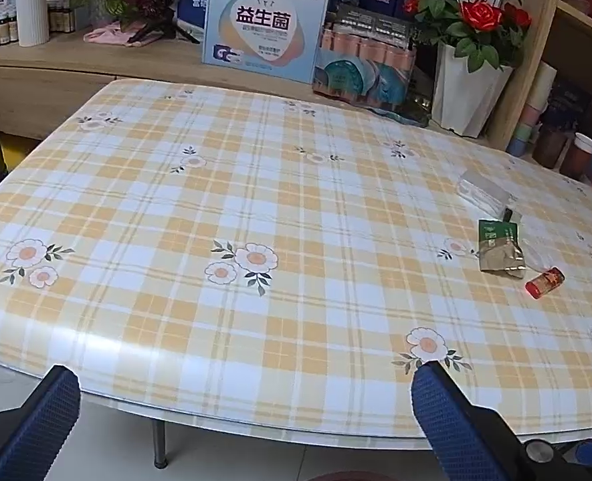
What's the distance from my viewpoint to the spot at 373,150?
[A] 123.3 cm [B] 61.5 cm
B
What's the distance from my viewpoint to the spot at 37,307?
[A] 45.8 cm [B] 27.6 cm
B
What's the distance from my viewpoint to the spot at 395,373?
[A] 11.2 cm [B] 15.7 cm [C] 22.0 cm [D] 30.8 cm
D
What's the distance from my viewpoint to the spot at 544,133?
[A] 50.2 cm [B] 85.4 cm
B
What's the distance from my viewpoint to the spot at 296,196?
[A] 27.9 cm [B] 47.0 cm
B
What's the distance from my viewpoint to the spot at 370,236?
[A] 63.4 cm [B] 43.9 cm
B
